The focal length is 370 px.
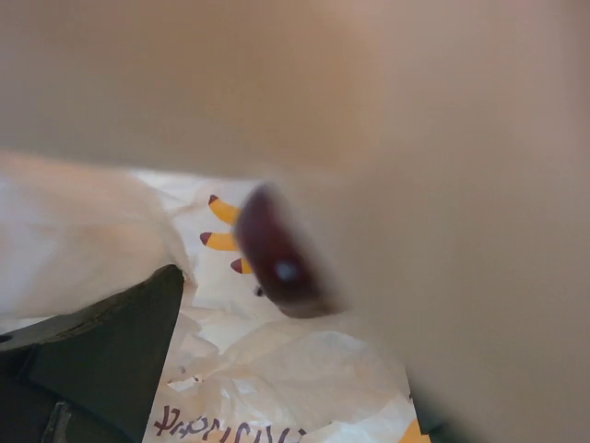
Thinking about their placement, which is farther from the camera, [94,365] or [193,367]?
[193,367]

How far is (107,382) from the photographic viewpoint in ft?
0.295

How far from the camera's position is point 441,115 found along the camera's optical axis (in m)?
0.193

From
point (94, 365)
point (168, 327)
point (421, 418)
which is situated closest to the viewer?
point (94, 365)

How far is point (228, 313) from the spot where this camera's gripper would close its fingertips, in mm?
27

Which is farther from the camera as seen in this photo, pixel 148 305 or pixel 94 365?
pixel 148 305

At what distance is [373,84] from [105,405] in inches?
7.58

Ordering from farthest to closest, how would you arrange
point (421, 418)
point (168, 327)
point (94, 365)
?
point (168, 327) > point (421, 418) > point (94, 365)

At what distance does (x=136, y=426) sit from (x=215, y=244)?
66 millimetres

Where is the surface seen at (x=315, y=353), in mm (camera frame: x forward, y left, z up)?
(136, -7, -48)

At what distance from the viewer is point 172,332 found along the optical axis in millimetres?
136

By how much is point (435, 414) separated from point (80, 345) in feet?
0.302

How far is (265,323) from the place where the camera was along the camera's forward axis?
140mm

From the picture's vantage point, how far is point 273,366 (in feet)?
0.448

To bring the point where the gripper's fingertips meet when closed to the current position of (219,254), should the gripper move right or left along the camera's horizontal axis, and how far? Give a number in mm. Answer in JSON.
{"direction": "left", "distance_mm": 25}

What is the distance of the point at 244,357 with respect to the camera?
13.7 centimetres

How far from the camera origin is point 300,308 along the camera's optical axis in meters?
0.139

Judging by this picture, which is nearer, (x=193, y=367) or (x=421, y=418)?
(x=421, y=418)

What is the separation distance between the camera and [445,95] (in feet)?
0.640

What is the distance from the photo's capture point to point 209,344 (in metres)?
0.138

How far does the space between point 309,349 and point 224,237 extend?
2.12 inches

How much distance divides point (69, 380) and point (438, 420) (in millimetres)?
91

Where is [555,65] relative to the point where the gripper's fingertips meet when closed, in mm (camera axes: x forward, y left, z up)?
(27, -132, 97)

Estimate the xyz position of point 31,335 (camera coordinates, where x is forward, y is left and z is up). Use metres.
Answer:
(0.079, 0.058, -0.024)

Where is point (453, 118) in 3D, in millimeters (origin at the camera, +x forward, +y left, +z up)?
(192, -83, 56)

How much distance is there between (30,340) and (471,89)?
0.210 m

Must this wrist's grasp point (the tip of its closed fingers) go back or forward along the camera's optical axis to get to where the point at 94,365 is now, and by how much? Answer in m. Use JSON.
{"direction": "back", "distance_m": 0.065}
